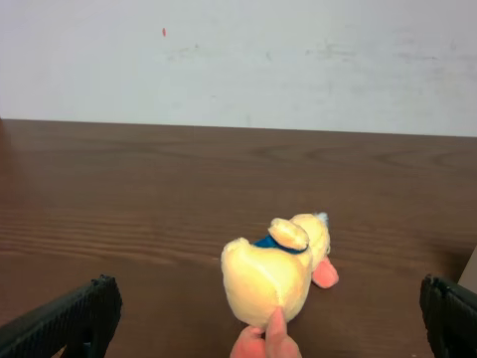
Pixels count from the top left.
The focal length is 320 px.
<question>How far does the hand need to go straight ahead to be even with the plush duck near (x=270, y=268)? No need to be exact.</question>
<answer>0.11 m</answer>
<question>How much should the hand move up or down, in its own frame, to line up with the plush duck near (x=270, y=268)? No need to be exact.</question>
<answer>down by 0.09 m</answer>
